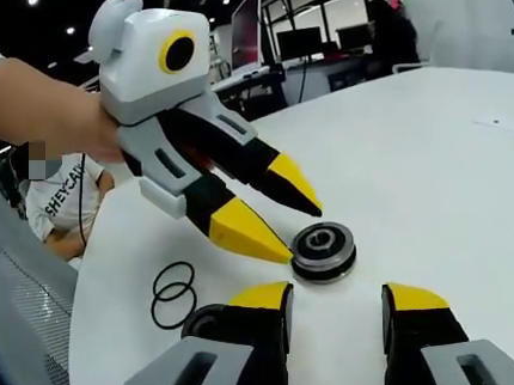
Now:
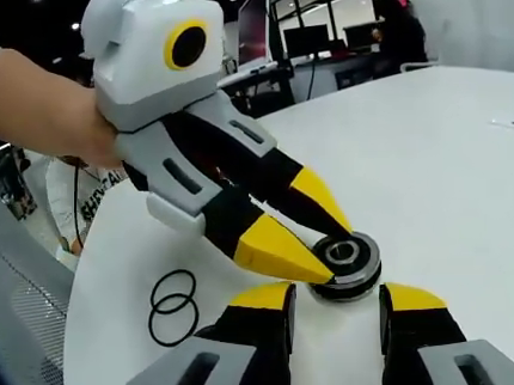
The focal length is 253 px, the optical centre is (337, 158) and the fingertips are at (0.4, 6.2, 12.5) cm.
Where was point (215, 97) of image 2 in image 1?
[204, 95]
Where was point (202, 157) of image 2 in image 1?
[194, 149]
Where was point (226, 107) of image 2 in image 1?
[214, 103]
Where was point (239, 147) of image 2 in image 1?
[225, 137]
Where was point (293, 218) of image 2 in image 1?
[273, 198]
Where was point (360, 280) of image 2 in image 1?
[335, 263]
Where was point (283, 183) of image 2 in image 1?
[263, 167]
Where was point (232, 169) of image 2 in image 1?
[218, 156]
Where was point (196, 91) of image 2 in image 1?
[187, 91]
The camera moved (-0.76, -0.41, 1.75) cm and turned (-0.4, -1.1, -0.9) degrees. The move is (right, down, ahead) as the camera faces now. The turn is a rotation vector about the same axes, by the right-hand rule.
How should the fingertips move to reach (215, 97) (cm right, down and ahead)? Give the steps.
Match in image 1: (204, 95)
Lens distortion: too large to triangulate
Depth: about 15.7 cm
Right of the camera: about -8.4 cm
Down from the camera: about -4.2 cm
Offset = (right, down, depth) - fingertips = (-8.4, -4.2, 15.7) - (0.4, 6.2, 12.5) = (-8.8, -10.4, 3.2) cm
Between the fingers? no
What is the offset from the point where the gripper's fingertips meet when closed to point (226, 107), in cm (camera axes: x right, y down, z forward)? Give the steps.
Match in image 1: (214, 103)
Lens distortion: too large to triangulate
Depth: about 15.7 cm
Right of the camera: about -7.5 cm
Down from the camera: about -3.5 cm
Offset = (right, down, depth) - fingertips = (-7.5, -3.5, 15.7) - (0.4, 6.2, 12.5) = (-7.9, -9.7, 3.2) cm
Between the fingers? no
